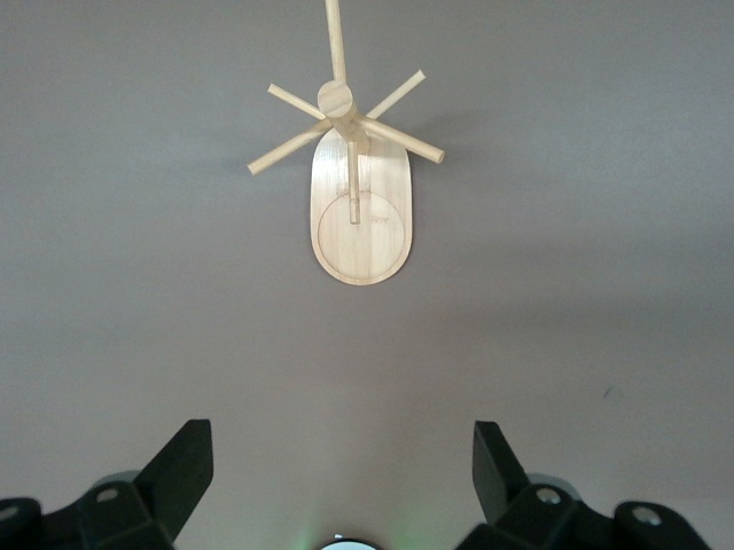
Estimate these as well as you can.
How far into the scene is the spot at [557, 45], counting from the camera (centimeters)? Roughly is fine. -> 56
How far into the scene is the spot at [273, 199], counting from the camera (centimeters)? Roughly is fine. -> 61
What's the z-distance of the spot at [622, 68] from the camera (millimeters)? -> 563
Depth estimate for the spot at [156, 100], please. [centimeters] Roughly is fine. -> 59
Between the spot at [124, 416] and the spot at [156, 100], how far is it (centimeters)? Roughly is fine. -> 47
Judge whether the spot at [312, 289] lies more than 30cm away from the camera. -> Yes
